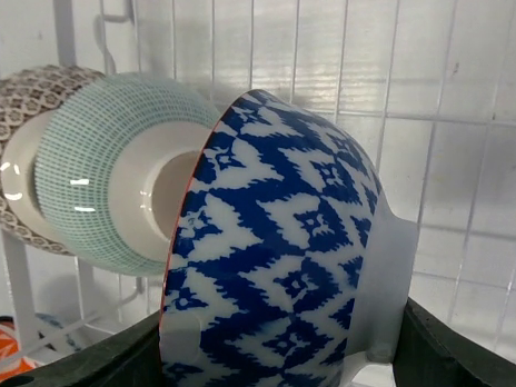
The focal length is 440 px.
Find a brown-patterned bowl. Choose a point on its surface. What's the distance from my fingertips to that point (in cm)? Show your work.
Where the fingertips would meet: pixel (294, 303), depth ≈ 14.9 cm
Brown-patterned bowl: pixel (10, 117), depth ≈ 21.5 cm
Forward = object depth - fingertip depth = 21.5 - 14.9 = 6.6 cm
Right of the fingertips ≈ -14.4 cm
Down from the fingertips ≈ -8.4 cm
Straight-line distance = √(forward² + right² + down²) = √(6.6² + (-14.4)² + (-8.4)²) = 17.9 cm
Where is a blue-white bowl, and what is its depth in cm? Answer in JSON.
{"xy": [290, 261], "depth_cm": 10.2}
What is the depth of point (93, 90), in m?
0.207
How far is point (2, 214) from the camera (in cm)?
22.9
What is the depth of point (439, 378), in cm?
8.9
